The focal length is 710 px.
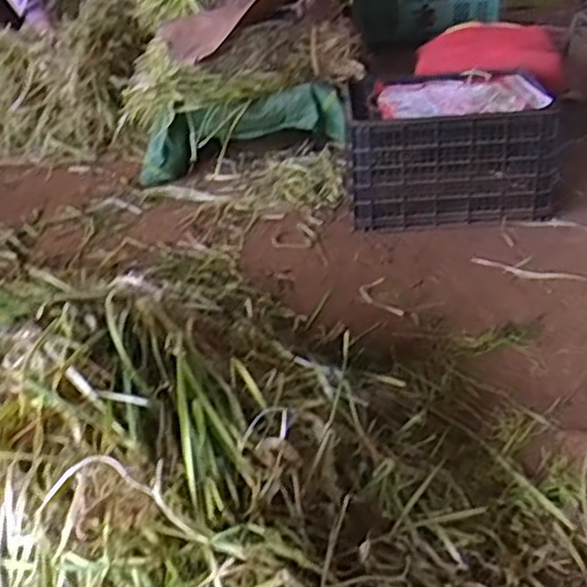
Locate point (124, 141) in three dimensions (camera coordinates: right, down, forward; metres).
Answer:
(-0.515, -0.466, 2.183)

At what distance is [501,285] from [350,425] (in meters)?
0.646

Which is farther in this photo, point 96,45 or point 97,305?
point 96,45

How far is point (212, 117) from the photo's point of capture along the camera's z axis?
6.261ft

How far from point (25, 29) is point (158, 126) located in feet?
2.448

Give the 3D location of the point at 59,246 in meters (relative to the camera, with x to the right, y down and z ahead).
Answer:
(-0.558, -0.113, 1.724)

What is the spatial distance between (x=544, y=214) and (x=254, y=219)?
69.6 cm

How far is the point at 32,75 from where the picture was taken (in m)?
2.166

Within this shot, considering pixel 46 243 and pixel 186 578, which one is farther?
pixel 46 243

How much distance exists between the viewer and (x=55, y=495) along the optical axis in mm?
822

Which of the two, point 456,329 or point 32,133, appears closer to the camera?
point 456,329

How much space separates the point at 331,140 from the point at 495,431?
1110mm

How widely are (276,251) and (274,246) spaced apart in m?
0.021

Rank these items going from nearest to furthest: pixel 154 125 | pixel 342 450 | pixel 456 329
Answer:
pixel 342 450 → pixel 456 329 → pixel 154 125

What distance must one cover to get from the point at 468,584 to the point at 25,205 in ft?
4.902

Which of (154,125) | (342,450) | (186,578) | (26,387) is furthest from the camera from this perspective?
(154,125)

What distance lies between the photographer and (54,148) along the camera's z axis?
2141 millimetres

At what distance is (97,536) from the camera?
79.4cm

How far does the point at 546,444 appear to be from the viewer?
1090mm

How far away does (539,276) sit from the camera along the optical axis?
148.0 cm

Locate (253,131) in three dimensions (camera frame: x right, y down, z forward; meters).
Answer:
(-0.112, -0.458, 2.009)

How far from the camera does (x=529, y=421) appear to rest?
44.67 inches

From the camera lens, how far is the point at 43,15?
2.284m
